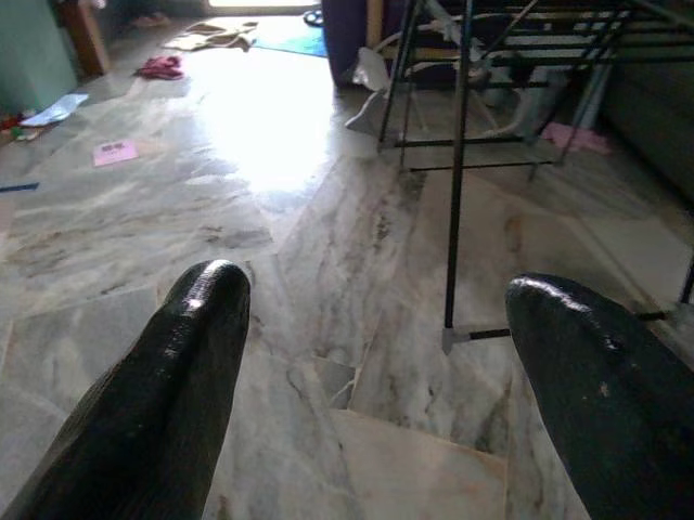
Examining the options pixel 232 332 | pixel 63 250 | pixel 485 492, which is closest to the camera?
pixel 232 332

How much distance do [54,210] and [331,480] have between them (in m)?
1.056

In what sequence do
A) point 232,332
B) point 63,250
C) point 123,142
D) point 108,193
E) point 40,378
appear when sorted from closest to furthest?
point 232,332 < point 40,378 < point 63,250 < point 108,193 < point 123,142

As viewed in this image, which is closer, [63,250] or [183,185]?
[63,250]

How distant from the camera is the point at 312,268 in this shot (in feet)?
3.600

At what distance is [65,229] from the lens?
1.168m

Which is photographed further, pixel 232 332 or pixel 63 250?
pixel 63 250

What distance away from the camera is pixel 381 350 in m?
0.940

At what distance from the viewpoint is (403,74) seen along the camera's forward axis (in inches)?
45.98

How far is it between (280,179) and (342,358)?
0.655m

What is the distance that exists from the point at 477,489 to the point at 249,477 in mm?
393

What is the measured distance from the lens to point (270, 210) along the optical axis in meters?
1.247

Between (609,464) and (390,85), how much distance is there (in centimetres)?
125.9

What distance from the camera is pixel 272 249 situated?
3.734ft

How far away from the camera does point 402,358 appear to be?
928 mm

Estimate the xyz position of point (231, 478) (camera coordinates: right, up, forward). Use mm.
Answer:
(-209, -377, 751)

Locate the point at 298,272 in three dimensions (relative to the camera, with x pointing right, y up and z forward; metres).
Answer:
(-0.134, -0.033, 1.087)

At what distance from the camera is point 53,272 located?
1.059 meters

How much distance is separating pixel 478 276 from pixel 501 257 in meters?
0.104

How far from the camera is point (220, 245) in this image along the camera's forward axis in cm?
114.5

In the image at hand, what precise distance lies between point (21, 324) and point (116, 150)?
2.290ft

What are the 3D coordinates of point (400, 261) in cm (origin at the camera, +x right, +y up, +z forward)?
(12.2, -0.6, 112.6)

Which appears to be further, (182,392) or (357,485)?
(357,485)
